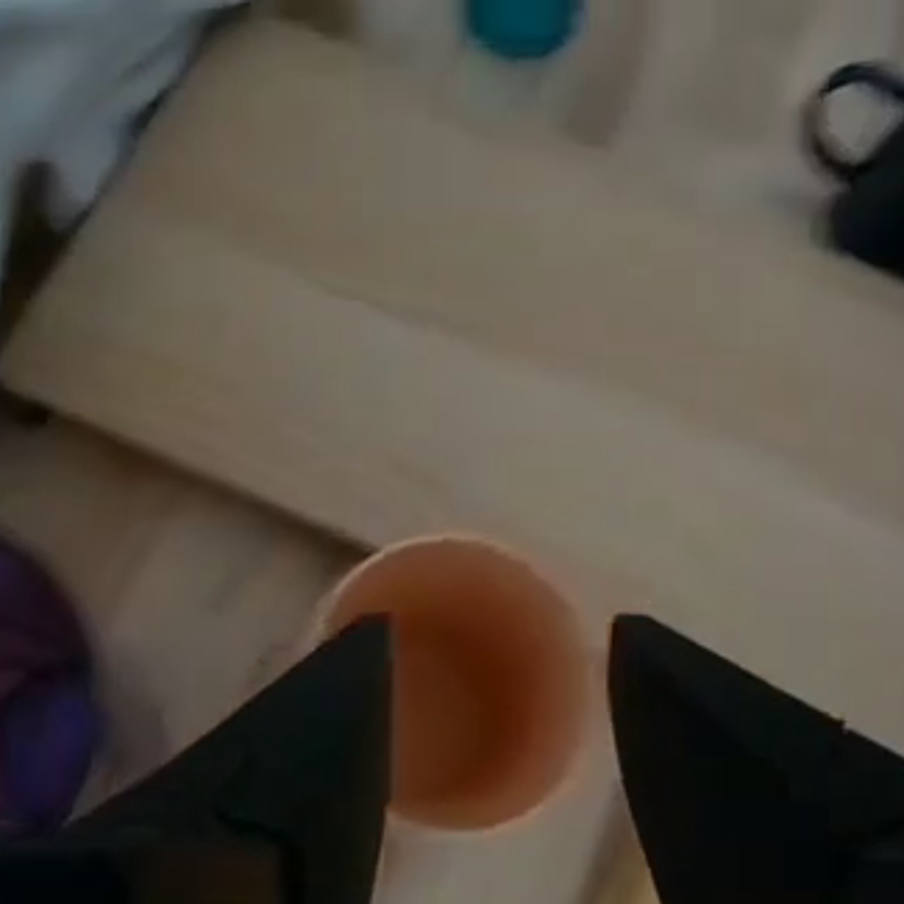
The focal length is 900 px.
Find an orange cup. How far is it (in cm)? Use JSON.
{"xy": [452, 682], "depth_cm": 30.9}
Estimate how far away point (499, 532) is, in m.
0.34
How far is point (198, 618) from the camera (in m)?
0.36
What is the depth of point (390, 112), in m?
0.39
